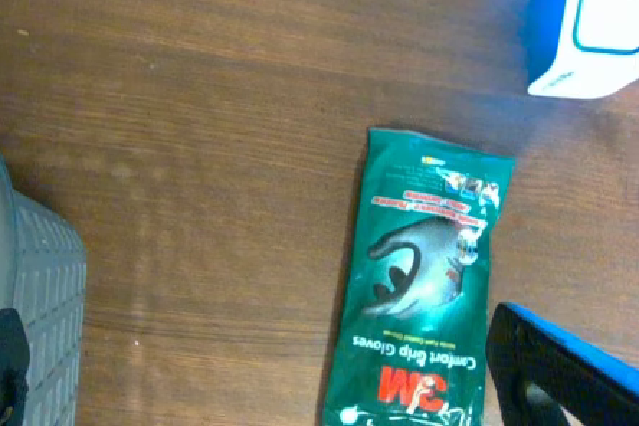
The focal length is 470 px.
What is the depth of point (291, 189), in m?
0.446
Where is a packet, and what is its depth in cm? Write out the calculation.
Location: (408, 376)
Edge pixels: (350, 275), (486, 298)
Size in the image = √((486 - 350)² + (298 - 275)²) = 138 px
Physical size ≈ 12.6 cm
Depth = focal length · physical size / size in the image = 470 · 12.6 / 138 = 42.9 cm
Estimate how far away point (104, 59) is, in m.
0.450
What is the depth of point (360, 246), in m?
0.434
